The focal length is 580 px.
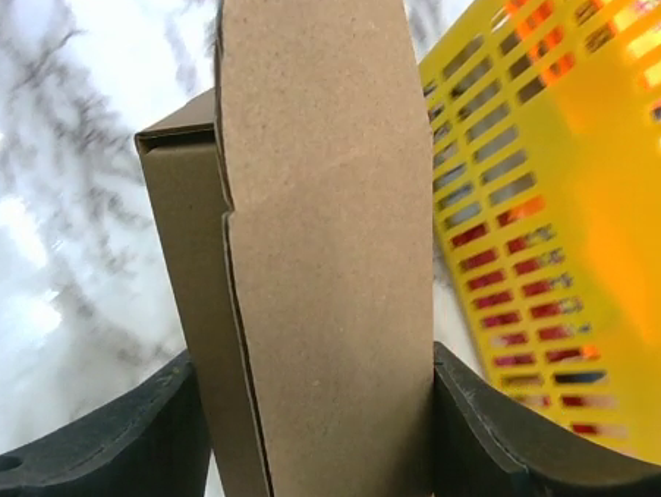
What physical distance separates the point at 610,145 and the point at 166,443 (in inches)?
10.20

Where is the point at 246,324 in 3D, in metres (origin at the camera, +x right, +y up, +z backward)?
(-0.013, -0.012, -0.091)

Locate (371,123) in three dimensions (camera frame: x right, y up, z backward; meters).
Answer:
(0.007, 0.021, -0.100)

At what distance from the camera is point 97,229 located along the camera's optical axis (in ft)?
1.011

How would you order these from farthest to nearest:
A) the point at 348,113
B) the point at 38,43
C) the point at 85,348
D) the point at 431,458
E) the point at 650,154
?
the point at 38,43
the point at 85,348
the point at 650,154
the point at 431,458
the point at 348,113

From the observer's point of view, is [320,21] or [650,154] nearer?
[320,21]

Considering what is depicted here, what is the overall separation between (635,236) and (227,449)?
24.3cm

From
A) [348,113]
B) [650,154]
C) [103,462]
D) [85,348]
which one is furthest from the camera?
[85,348]

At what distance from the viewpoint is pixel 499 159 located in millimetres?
341

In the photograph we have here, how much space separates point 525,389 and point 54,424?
0.933 ft

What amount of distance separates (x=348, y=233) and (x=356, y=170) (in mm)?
11

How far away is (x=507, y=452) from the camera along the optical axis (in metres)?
0.076

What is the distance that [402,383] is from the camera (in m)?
0.117

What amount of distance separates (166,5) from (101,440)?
1.112 ft

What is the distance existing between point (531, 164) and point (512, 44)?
0.065 m

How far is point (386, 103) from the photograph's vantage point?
102 millimetres

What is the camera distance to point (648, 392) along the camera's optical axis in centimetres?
30.0

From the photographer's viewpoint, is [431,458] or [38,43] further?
[38,43]

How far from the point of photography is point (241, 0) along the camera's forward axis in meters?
0.082

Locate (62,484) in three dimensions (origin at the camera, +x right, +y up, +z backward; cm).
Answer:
(-3.1, -2.7, -6.5)

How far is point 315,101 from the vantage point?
0.303ft

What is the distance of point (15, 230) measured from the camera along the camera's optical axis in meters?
0.288

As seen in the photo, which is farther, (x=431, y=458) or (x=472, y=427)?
(x=431, y=458)
